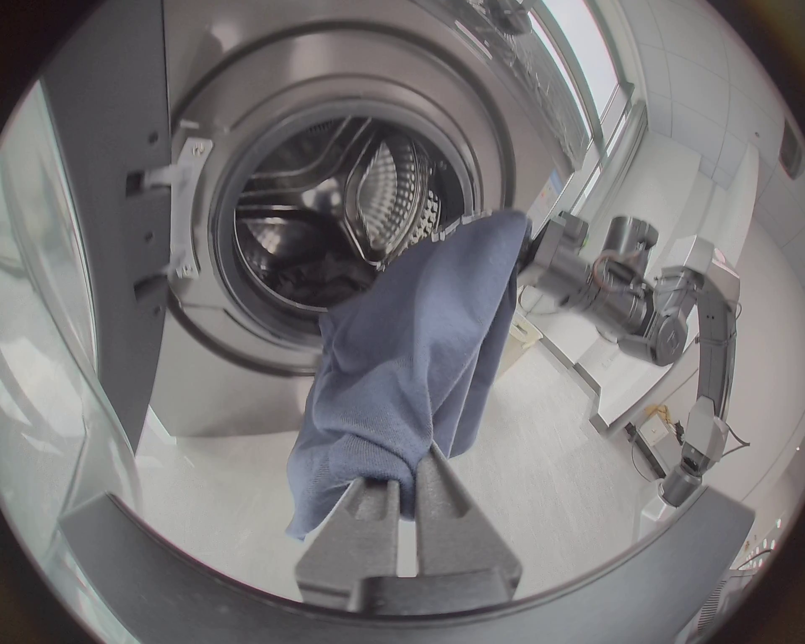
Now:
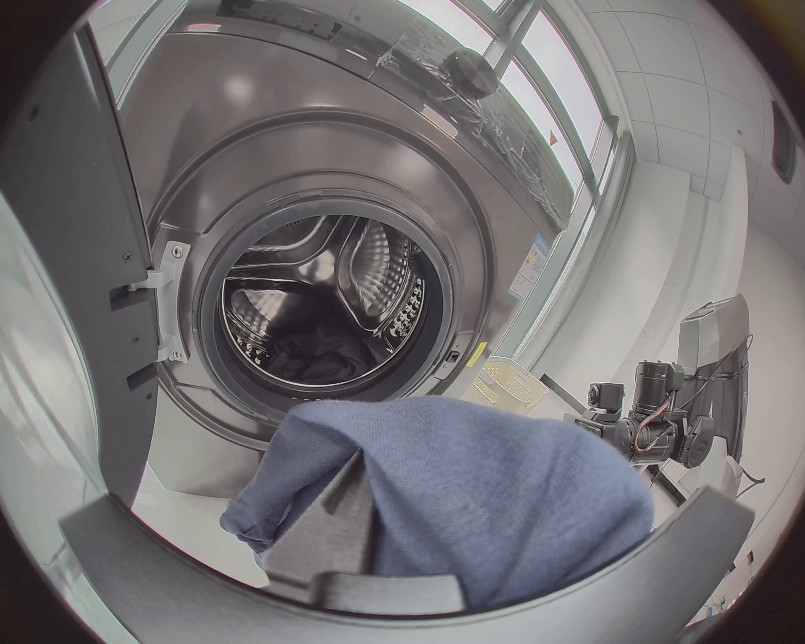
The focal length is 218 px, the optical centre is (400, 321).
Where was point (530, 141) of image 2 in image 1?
[554, 83]
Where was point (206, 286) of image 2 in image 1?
[226, 188]
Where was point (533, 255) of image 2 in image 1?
[548, 189]
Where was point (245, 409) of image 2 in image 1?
[260, 330]
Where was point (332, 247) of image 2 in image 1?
[340, 174]
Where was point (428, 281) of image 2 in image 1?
[446, 200]
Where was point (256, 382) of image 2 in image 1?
[269, 303]
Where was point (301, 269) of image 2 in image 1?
[308, 197]
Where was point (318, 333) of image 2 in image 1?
[327, 259]
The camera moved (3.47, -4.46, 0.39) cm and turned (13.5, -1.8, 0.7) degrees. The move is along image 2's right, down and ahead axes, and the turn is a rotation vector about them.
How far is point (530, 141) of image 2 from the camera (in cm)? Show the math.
In image 1: (554, 83)
Lens distortion: too large to triangulate
Depth ≈ 21.1 cm
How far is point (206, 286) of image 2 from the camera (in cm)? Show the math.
In image 1: (226, 188)
Lens distortion: too large to triangulate
Depth ≈ 15.9 cm
